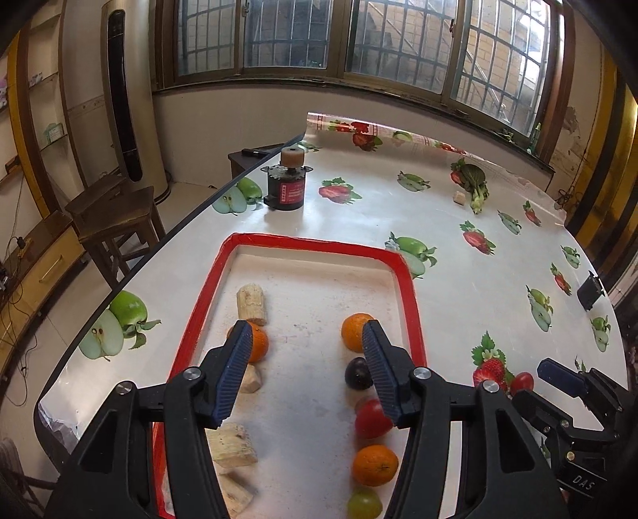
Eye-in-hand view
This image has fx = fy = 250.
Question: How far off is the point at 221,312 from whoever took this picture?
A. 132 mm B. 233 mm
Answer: B

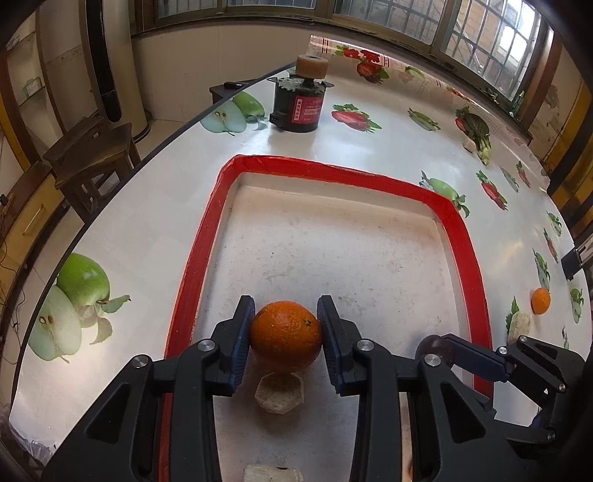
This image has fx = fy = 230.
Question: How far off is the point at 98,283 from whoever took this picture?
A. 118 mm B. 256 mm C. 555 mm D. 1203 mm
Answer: A

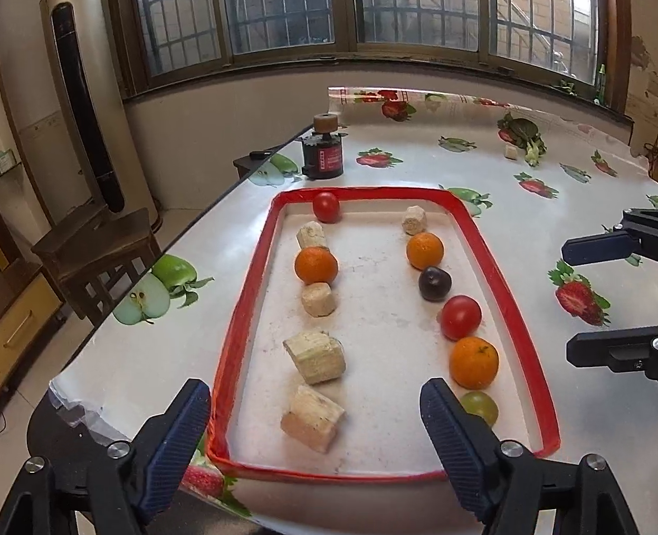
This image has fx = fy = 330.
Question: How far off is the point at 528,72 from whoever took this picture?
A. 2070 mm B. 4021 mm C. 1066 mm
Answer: C

